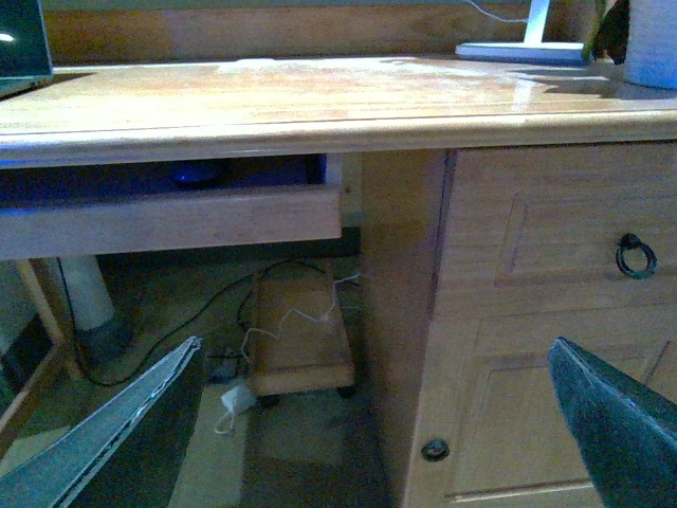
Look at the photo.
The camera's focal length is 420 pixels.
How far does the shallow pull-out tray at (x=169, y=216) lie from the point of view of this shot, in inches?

14.3 in.

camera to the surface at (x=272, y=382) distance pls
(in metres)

0.964 m.

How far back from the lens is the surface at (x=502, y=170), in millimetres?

386 mm.

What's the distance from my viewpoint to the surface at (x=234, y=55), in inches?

30.8 in.

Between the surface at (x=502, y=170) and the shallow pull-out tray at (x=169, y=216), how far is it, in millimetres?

302 mm.

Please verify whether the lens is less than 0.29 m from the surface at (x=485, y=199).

No.

